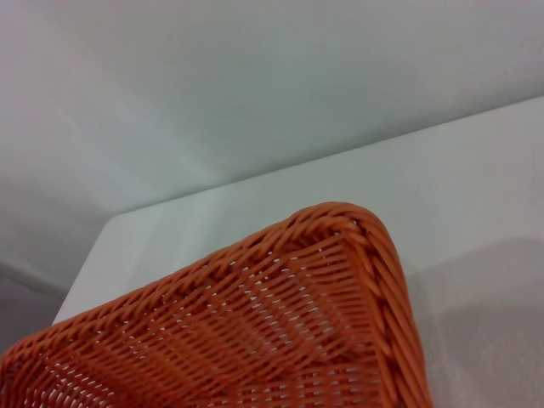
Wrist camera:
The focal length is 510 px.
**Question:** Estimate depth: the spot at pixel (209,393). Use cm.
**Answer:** 35.6cm

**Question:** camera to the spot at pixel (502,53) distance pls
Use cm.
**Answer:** 35.2cm

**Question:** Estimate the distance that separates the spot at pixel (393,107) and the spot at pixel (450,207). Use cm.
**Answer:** 10.8cm

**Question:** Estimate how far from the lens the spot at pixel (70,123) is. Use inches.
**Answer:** 22.9in

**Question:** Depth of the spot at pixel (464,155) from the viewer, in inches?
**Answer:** 14.9in

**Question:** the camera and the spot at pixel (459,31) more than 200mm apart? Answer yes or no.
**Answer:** Yes

